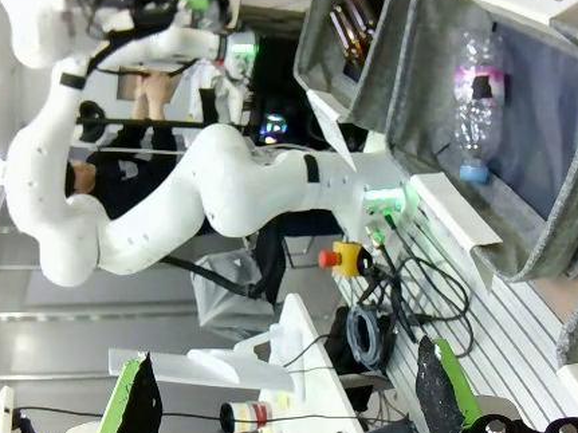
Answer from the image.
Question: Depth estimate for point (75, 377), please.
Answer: 310.4 cm

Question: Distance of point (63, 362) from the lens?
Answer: 314.5 cm

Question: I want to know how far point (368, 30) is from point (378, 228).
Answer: 40.5 cm

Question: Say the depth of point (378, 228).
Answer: 96.2 cm

